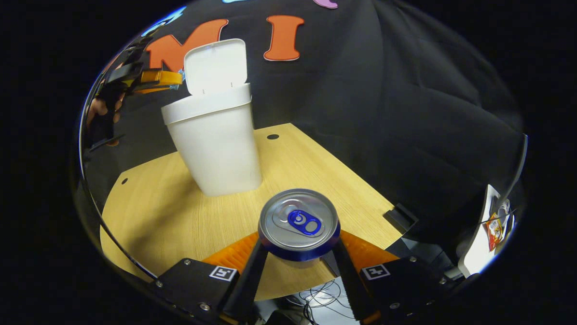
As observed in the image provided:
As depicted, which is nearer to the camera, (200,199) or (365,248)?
(365,248)

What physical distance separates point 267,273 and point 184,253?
0.612 ft

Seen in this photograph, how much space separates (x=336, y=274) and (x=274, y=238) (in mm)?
185

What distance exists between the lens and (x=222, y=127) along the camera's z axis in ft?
0.876

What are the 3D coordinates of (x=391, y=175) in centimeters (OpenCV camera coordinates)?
(50.5, 6.9, 63.9)

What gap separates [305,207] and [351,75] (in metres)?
0.677

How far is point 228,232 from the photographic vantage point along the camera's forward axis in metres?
0.274

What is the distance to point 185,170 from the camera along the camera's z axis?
482 mm

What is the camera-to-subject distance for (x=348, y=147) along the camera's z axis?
0.747m

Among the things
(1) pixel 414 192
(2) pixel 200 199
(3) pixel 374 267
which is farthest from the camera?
(1) pixel 414 192

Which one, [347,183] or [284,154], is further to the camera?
[284,154]

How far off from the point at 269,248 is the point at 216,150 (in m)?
0.254

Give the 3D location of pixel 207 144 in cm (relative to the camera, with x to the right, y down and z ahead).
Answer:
(-16.1, -4.1, 27.9)

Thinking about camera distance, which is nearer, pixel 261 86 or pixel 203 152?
pixel 203 152

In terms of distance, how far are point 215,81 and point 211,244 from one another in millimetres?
463

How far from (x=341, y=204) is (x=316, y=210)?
0.773 feet

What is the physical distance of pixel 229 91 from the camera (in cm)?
23.3

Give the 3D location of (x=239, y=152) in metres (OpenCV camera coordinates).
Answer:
(-0.103, -0.023, 0.312)

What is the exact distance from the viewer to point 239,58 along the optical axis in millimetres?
321

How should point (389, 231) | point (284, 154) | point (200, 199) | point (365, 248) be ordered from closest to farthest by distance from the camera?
point (365, 248) < point (389, 231) < point (200, 199) < point (284, 154)

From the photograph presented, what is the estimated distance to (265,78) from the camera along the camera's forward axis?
1.813ft

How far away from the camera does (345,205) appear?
30.9 cm

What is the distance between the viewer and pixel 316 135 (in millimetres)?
826
